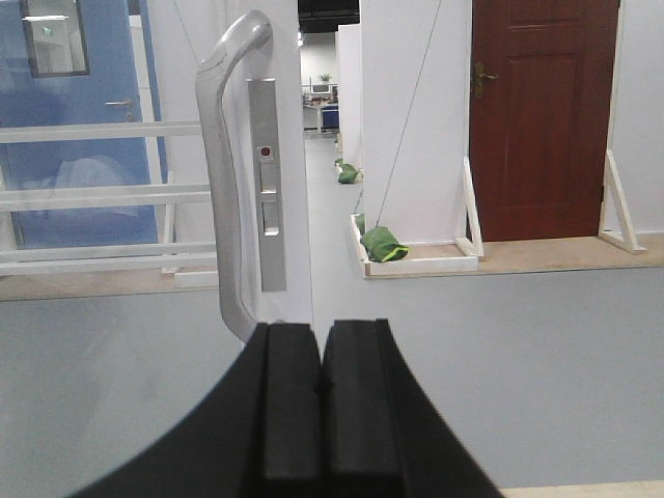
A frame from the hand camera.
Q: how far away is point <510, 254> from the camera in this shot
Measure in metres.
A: The depth is 2.992 metres.
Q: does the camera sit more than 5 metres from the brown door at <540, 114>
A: no
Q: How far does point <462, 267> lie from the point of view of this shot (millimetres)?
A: Somewhere near 2824 millimetres.
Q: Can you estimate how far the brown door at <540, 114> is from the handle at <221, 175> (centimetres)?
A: Best guess: 290.0 centimetres.
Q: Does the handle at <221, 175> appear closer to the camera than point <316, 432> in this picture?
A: no
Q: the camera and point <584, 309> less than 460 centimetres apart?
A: yes
